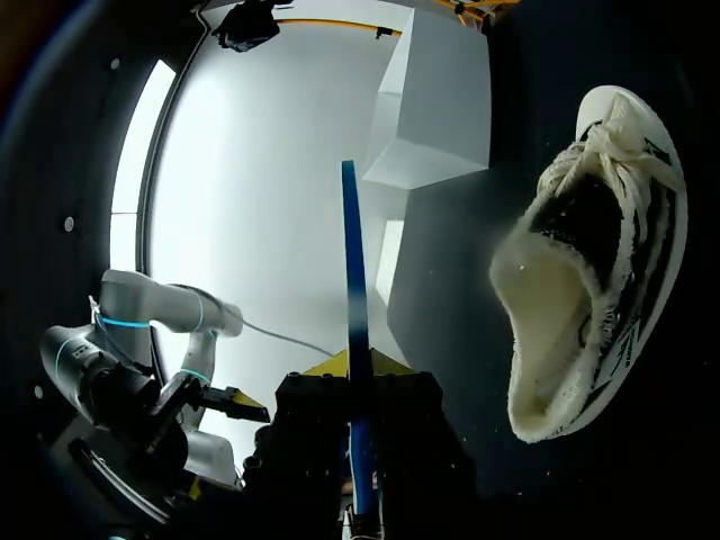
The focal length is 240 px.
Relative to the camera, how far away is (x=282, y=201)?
1.42 metres

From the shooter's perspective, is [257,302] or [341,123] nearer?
[341,123]

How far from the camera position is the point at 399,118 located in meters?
0.26

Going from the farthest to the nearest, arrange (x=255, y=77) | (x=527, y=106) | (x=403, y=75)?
(x=255, y=77), (x=403, y=75), (x=527, y=106)

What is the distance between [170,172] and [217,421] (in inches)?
83.79

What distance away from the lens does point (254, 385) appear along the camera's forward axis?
1.63 meters

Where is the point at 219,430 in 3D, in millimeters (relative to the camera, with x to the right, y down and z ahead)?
(-1329, 1534, 1541)

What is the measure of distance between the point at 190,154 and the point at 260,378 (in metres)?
1.80

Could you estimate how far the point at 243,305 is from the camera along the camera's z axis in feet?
4.98

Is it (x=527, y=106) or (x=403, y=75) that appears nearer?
(x=527, y=106)

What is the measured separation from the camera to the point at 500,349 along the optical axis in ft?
0.72

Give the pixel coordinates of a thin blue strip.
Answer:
[354,282]

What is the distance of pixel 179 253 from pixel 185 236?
0.473 ft

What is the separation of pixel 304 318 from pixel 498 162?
5.063ft

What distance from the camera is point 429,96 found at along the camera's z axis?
25.0 cm

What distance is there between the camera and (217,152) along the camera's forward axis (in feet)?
4.22

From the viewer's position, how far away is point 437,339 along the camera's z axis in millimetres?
374

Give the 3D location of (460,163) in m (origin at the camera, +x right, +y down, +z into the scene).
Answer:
(0.144, -0.150, 0.300)

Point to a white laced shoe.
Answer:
(585, 271)
